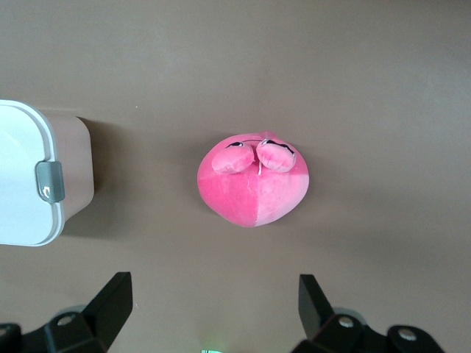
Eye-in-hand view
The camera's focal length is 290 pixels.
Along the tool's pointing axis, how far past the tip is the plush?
25.6 centimetres
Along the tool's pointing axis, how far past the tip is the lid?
27.7 centimetres
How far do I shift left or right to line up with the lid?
30.2 centimetres left
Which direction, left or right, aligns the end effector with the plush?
right
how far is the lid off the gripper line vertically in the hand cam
2.4 centimetres up
